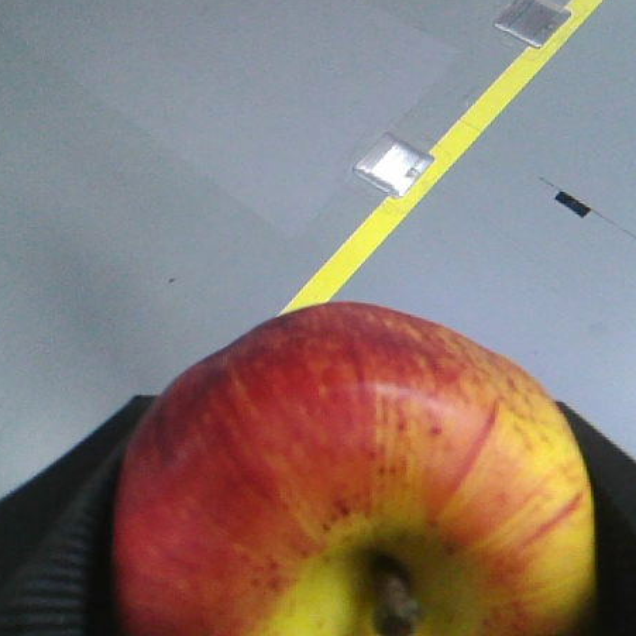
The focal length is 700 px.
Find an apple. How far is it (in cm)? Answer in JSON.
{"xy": [356, 473], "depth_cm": 8.3}
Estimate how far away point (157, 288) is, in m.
1.332
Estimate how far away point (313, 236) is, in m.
1.336
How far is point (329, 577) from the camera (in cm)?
8.6
